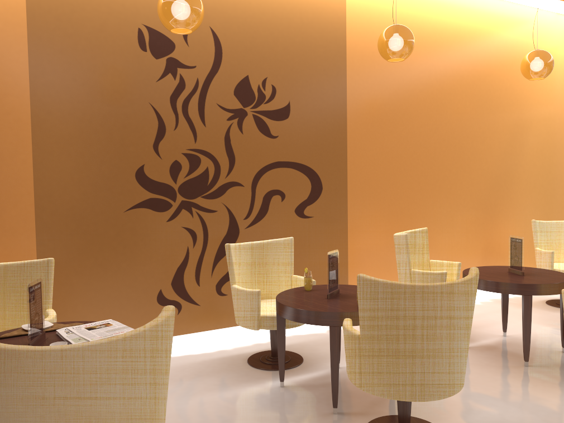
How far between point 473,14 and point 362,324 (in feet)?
16.9

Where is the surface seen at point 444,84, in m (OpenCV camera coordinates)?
(2.00, -1.56, 6.09)

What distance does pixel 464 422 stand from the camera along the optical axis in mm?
3093

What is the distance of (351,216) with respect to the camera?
18.1 ft

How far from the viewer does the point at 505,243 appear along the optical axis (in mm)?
6734

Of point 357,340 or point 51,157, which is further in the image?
point 51,157

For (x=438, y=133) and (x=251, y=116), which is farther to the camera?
(x=438, y=133)

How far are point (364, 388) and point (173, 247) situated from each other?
2.44m

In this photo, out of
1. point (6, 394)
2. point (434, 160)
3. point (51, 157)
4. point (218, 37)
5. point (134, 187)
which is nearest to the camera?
point (6, 394)

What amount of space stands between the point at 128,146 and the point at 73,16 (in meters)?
1.14

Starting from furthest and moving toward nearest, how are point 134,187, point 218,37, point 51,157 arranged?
point 218,37 > point 134,187 > point 51,157

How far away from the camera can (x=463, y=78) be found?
6.23 metres

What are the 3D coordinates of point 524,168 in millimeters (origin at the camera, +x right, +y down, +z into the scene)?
(3349, -591, 6855)

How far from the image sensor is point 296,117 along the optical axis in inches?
202

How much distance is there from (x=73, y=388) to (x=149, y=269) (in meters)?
2.90

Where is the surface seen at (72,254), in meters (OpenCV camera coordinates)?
(-1.76, 0.36, 4.17)

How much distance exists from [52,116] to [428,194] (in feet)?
13.8

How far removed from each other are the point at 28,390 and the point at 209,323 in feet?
10.6

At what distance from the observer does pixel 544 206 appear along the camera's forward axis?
710 centimetres

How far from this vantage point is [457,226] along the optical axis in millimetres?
6294

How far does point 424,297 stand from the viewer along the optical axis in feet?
8.23

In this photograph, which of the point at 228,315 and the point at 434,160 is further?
the point at 434,160

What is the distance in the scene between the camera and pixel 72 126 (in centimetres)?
413
